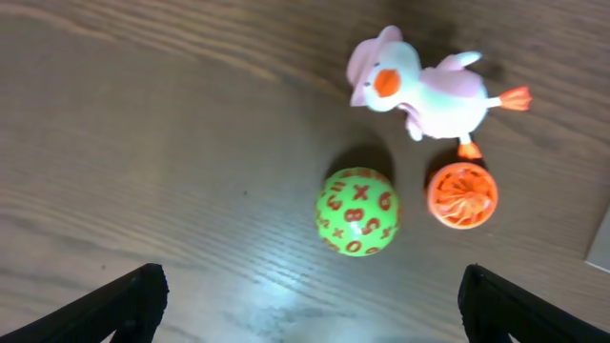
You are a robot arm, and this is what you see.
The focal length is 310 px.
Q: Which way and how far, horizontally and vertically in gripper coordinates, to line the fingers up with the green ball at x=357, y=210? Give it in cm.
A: To line the gripper up with the green ball at x=357, y=210 in its own frame, it should move 3.4 centimetres to the right and 4.1 centimetres down.
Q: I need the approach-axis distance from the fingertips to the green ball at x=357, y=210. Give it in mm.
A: Something like 103 millimetres.
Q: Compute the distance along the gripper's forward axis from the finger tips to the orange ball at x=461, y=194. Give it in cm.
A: The orange ball at x=461, y=194: 13.4 centimetres.
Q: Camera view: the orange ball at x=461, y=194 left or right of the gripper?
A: For the orange ball at x=461, y=194, it's right.
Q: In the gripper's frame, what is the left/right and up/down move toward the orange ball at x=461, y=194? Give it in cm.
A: You'd move 11.9 centimetres to the right and 4.8 centimetres down.
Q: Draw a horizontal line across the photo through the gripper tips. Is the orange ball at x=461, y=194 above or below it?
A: In the photo, the orange ball at x=461, y=194 is above the gripper tips.
